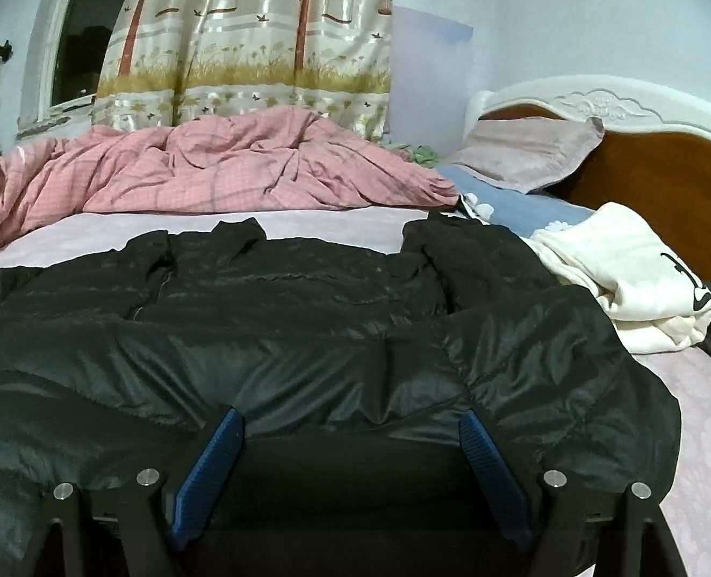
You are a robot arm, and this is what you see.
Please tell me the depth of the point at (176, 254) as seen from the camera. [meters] 0.312 m.
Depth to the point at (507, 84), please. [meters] 1.116 m.
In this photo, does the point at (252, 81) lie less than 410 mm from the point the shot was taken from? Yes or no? No.
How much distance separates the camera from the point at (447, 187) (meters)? 0.663 m.
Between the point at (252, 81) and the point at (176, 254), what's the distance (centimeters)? 100.0 cm.
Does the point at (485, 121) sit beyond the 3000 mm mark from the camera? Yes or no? No.
